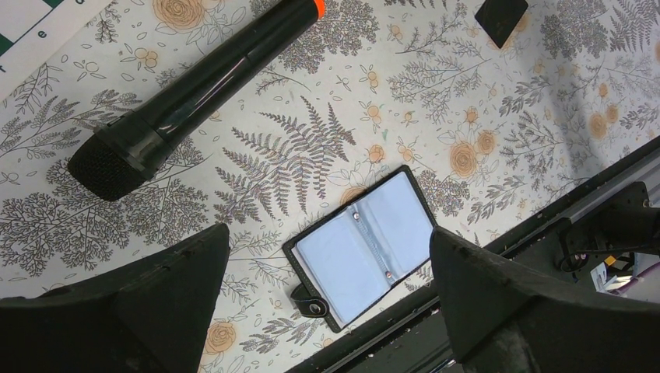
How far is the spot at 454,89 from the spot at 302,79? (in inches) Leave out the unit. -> 7.2
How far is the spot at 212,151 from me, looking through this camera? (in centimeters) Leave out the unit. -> 28.7
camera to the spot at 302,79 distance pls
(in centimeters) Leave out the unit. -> 31.7
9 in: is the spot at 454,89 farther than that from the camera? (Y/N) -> Y
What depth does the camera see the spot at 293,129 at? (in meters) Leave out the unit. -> 0.313
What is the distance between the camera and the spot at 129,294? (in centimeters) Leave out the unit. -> 7.6
